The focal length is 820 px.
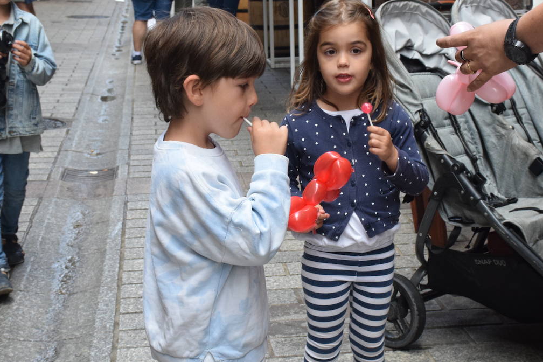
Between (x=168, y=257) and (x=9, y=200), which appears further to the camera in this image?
(x=9, y=200)

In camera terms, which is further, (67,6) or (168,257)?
(67,6)

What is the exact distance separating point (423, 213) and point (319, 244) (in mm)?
1130

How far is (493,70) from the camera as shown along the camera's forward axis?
7.55 feet

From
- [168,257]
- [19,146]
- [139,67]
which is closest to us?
[168,257]

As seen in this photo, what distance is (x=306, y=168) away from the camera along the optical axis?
2648 mm

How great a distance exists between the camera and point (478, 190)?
10.4 ft

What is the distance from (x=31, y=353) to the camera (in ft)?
12.1

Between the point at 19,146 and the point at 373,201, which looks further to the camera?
the point at 19,146

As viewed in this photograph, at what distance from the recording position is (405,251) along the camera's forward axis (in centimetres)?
456

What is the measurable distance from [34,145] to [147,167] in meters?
2.02

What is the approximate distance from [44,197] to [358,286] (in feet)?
11.8

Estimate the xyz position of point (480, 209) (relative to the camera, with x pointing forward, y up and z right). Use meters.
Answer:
(3.13, -0.11, 0.80)

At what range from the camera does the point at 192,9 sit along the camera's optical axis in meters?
2.11

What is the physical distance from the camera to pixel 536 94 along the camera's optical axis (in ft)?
12.7

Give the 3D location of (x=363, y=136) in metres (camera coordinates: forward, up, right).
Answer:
(2.61, 0.14, 0.30)

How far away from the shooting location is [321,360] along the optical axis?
8.70 ft

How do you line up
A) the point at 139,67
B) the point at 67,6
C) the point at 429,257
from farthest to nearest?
the point at 67,6, the point at 139,67, the point at 429,257

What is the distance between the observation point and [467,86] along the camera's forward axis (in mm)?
2531

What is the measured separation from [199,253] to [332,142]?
2.42 ft

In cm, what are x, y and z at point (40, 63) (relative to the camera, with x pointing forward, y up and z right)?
(414, 59, -116)

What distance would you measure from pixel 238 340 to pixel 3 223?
278cm

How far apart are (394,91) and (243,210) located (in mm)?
1606
